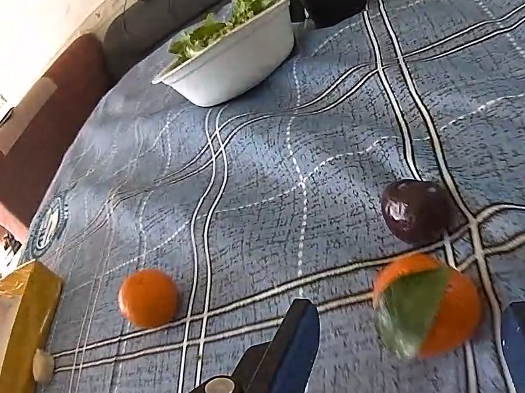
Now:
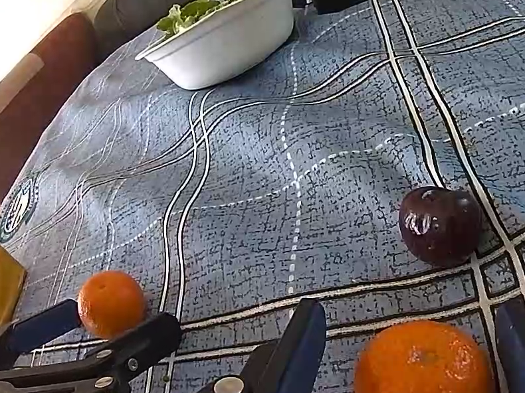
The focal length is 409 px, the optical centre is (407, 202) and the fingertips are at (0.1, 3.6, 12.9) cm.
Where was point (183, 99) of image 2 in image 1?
[199, 115]
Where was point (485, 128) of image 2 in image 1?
[457, 125]
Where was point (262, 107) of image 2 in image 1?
[270, 120]
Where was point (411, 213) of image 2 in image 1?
[390, 202]
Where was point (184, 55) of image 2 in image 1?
[197, 77]
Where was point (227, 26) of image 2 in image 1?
[234, 48]
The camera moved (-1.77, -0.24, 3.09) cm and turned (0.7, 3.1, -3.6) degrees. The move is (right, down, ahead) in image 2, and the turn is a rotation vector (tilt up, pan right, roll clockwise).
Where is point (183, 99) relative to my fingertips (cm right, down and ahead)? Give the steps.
Same point in image 1: (199, 115)
Lens distortion: too large to triangulate
Depth by eye ≈ 27.9 cm
Right of the camera ≈ -17.7 cm
Down from the camera ≈ -8.1 cm
From the fingertips = (right, down, depth) - fingertips = (-17.7, -8.1, 27.9) - (0.1, 3.6, 12.9) = (-17.8, -11.7, 15.0) cm
Is that point where the fingertips would close? no
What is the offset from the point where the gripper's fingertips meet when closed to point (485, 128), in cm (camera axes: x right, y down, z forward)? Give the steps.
Same point in image 1: (457, 125)
Lens distortion: small
Corrected for the turn = (457, 125) rotated by (-0.7, -3.1, 3.6) degrees = (439, 133)
Shift in x = 439 - 485 = -46 px
Pixels from centre = 439 - 407 = 32 px
Depth = (focal length × move right - pixels from centre × move ahead) / shift = (409 × (-1.77) - 32 × 3.09) / (-46) = (-723.93 - 98.88) / (-46) = -822.81 / (-46) = 17.9 cm
Right of the camera = (x - centre x) × depth / focal length = (485 - 407) × 17.9 / 409 = 3.4 cm
Down from the camera = (y - centre y) × depth / focal length = (128 - 202) × 17.9 / 409 = -3.2 cm
From the fingertips = (right, down, depth) - fingertips = (3.4, -3.2, 17.9) - (0.1, 3.6, 12.9) = (3.3, -6.8, 5.0) cm
Is that point where the fingertips would close? no
